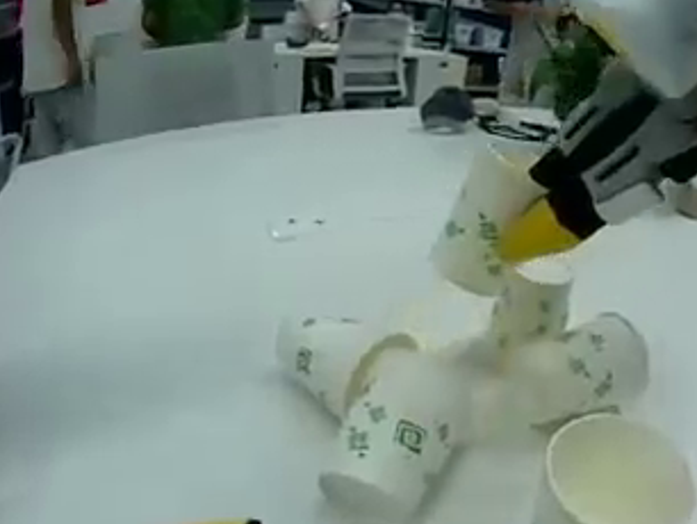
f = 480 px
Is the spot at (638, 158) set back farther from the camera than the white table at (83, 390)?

No.

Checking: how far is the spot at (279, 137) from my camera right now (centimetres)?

95.0 centimetres.

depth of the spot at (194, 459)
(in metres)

0.297 metres.

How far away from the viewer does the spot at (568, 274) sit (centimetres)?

34.3 centimetres.

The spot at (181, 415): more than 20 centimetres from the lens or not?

Yes.

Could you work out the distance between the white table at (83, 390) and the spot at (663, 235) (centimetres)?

76.2 centimetres.

